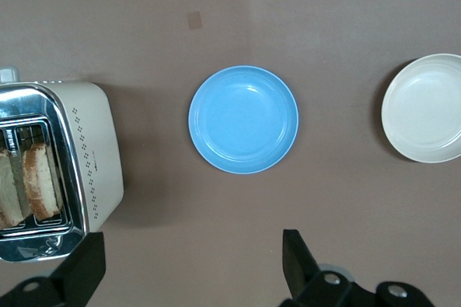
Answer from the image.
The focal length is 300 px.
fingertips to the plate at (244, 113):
3 inches to the right, 2 inches up, 16 inches forward
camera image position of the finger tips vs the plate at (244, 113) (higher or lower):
lower
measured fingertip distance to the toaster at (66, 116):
12 inches
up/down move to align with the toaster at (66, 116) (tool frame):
2 inches up
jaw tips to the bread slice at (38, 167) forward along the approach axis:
8 inches
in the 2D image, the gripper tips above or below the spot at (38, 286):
above
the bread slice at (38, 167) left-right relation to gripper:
left
